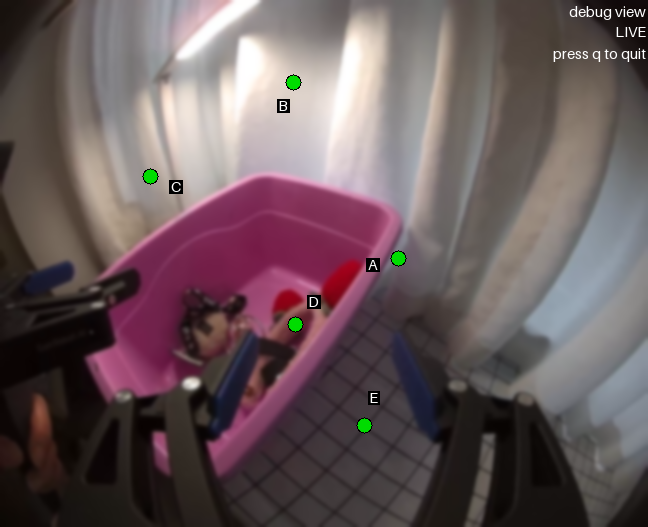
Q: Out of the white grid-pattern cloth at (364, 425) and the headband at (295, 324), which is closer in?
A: the white grid-pattern cloth
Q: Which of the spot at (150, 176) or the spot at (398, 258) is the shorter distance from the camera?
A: the spot at (398, 258)
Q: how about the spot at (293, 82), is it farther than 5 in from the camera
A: yes
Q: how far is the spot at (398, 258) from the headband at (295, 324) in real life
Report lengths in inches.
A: 7.0 in
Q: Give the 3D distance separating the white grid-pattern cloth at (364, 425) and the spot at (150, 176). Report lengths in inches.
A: 24.7 in
